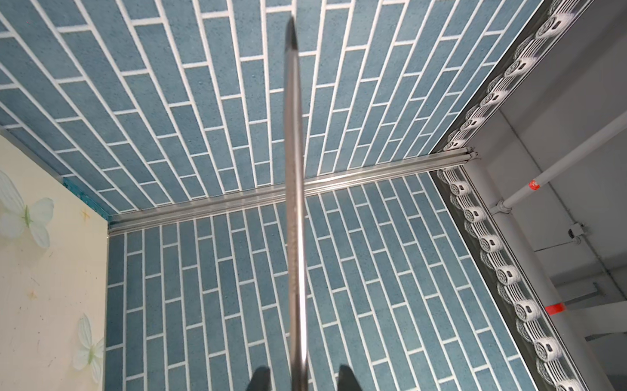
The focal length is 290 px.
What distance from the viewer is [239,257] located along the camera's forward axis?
67.6 centimetres

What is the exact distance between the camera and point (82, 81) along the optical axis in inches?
15.40

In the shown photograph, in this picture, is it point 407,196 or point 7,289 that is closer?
point 7,289

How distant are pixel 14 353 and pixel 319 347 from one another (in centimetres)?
48.4

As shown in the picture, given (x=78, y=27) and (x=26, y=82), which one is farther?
(x=26, y=82)

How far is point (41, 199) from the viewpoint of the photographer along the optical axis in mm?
433

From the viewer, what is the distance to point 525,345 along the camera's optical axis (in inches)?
25.26

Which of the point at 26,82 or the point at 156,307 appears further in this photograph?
the point at 156,307

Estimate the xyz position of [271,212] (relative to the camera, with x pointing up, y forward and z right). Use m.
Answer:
(-0.045, 0.735, -0.110)

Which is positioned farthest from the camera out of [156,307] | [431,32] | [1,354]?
[156,307]

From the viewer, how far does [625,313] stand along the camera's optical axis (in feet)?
5.91

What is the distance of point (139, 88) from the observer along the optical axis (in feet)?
1.39

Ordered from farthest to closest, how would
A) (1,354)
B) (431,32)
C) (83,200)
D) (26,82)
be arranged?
(83,200), (431,32), (26,82), (1,354)

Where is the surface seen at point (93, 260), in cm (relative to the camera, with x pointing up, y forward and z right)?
(-11.8, 53.6, -42.6)

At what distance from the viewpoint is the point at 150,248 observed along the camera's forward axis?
67.0cm

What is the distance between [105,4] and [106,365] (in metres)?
0.60

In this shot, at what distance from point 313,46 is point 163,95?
0.24m

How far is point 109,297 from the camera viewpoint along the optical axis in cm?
61.3

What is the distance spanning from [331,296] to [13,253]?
21.46 inches

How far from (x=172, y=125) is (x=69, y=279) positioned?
0.961ft

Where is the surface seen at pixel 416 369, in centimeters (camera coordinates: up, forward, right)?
(-34.2, 59.6, 21.3)

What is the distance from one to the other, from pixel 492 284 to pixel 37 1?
2.997ft

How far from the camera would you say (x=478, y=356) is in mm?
621
